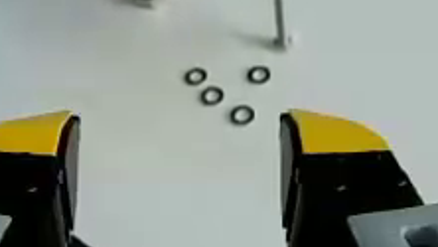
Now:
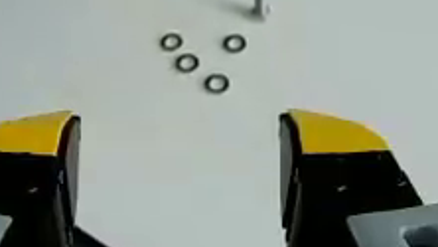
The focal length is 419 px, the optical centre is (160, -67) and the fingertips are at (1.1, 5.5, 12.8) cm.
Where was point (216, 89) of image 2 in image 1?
[241, 121]
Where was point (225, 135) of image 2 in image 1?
[247, 164]
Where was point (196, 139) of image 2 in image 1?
[217, 170]
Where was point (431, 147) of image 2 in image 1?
out of view
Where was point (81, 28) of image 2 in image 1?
[105, 67]
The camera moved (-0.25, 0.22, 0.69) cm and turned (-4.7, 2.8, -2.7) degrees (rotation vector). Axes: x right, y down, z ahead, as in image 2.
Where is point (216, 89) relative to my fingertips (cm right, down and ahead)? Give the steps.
In image 1: (241, 121)
Lens distortion: too large to triangulate
Depth by eye ≈ 29.2 cm
Right of the camera ≈ 4.1 cm
Down from the camera ≈ 11.5 cm
From the fingertips = (right, down, depth) − fingertips = (4.1, 11.5, 29.2) − (1.1, 5.5, 12.8) = (3.0, 6.0, 16.4) cm
Is that point where the fingertips would close? no
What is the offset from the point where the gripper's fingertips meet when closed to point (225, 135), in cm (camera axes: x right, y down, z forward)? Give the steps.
In image 1: (247, 164)
Lens distortion: too large to triangulate
Depth by eye ≈ 26.0 cm
Right of the camera ≈ 4.4 cm
Down from the camera ≈ 13.8 cm
From the fingertips = (right, down, depth) − fingertips = (4.4, 13.8, 26.0) − (1.1, 5.5, 12.8) = (3.3, 8.3, 13.2) cm
Is that point where the fingertips would close? no
